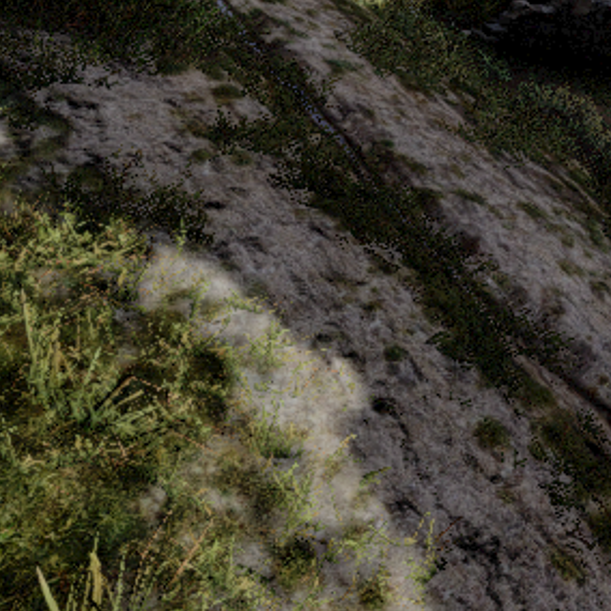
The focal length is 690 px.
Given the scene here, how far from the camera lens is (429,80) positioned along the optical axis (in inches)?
195

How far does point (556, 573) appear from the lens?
236 centimetres

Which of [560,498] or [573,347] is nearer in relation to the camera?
[560,498]

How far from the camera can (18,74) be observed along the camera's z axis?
319cm

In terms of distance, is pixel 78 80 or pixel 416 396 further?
pixel 78 80

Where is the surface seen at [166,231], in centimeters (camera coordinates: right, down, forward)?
(-54, -31, 280)

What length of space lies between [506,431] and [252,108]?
217cm

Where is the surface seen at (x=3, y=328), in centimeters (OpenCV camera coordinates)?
(-94, 4, 235)

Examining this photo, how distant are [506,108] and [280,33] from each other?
1810 millimetres

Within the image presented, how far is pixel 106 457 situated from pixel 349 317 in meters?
1.07

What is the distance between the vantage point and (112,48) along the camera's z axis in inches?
143

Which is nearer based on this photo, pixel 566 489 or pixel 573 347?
pixel 566 489

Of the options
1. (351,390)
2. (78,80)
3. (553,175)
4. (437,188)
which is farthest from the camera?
(553,175)

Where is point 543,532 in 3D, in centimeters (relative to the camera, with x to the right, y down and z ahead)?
(82, 74, 246)

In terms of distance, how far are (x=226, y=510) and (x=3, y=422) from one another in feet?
2.15

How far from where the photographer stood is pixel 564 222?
4.14 metres

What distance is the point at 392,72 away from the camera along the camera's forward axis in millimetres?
4834

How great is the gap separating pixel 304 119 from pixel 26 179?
167 centimetres

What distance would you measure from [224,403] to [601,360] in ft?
6.37

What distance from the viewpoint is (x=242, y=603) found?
2020 millimetres

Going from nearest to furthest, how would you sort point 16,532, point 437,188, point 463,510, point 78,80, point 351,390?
point 16,532 < point 463,510 < point 351,390 < point 78,80 < point 437,188

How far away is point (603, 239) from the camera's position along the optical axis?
13.6 feet

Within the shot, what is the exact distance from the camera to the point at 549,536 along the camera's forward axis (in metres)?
2.46
